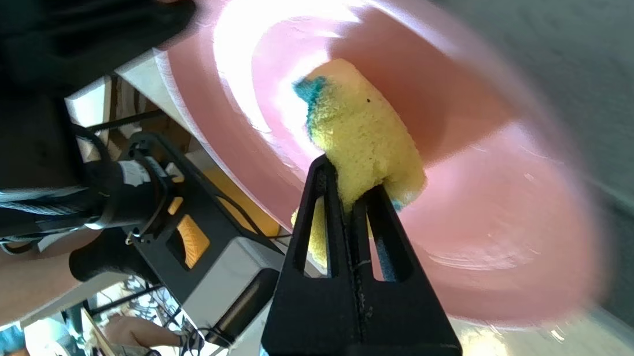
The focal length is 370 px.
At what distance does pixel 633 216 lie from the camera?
391mm

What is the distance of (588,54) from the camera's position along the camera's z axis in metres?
0.379

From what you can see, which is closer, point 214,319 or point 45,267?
point 214,319

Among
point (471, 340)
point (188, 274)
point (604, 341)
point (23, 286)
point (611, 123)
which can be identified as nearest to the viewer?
point (604, 341)

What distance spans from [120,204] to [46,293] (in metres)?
0.595

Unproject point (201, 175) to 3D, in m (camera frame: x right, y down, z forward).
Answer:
(-0.154, -0.003, 0.491)

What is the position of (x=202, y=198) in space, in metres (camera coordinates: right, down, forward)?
(-0.147, 0.026, 0.472)

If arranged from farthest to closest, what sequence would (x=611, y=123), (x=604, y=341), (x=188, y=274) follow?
1. (x=188, y=274)
2. (x=611, y=123)
3. (x=604, y=341)

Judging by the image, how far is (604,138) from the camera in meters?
0.389

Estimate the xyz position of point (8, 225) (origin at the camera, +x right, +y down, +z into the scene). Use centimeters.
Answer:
(-28.8, 4.4, 33.5)

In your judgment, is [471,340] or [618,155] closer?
[471,340]

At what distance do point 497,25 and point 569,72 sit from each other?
90mm

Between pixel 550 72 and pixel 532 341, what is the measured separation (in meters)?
0.280

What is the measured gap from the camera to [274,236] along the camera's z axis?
0.476 meters

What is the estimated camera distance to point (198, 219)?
1.552 feet

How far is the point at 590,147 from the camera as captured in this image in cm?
39.7

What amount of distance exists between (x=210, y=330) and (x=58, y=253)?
2.082 ft

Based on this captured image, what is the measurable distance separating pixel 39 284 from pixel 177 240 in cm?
58.8

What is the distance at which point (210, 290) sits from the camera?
45.6cm

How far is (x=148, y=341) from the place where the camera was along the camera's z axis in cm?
173.0

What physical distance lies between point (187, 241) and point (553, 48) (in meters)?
0.477

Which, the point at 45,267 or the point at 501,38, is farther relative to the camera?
the point at 45,267

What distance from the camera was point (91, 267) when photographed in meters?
0.815
